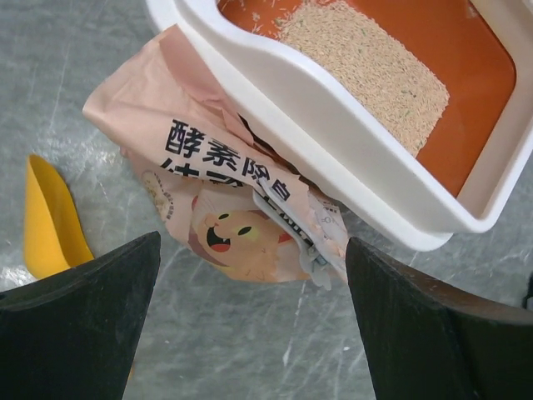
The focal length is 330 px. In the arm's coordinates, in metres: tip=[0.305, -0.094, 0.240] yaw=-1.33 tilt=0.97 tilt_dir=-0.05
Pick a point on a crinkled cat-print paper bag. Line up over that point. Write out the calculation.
Crinkled cat-print paper bag: pixel (226, 200)
Where the gripper would land: (199, 228)
Offset right in the image ~ 0.016 m
Offset up in the image ~ 0.022 m
Image right, in the arm's axes = (cos(yaw), sin(yaw)) = (cos(-1.33), sin(-1.33)) = (0.238, -0.971)
Image up, in the arm's axes = (-sin(yaw), cos(yaw)) = (0.971, 0.238)
Move = offset right * image right + offset up * image up = 0.016 * (0.238, -0.971) + 0.022 * (0.971, 0.238) = (0.025, -0.010) m
Goal = tip + move = (0.305, -0.094) + (0.025, -0.010) = (0.330, -0.104) m
Distance to move = sqrt(0.025**2 + (-0.010)**2) = 0.027 m
Lined up already (within 0.02 m)? 0.027 >= 0.02, so no
